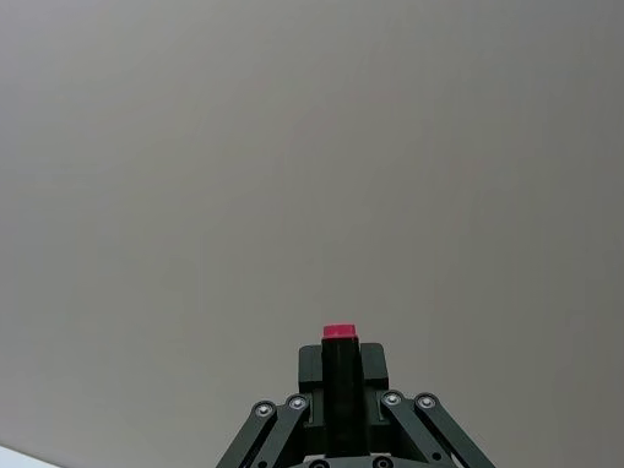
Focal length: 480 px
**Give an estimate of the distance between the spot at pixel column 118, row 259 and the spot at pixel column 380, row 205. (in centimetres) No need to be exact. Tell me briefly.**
Around 25 cm.

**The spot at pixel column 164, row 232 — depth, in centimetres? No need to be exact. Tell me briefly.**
41 cm from the camera.

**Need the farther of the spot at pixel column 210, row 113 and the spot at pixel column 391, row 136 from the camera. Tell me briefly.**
The spot at pixel column 210, row 113.

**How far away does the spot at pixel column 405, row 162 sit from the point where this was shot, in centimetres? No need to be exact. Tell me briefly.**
That's 32 cm.

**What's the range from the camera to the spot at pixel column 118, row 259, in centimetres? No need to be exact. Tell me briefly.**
The depth is 44 cm.

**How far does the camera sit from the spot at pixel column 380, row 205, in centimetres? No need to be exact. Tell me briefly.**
33 cm, roughly.

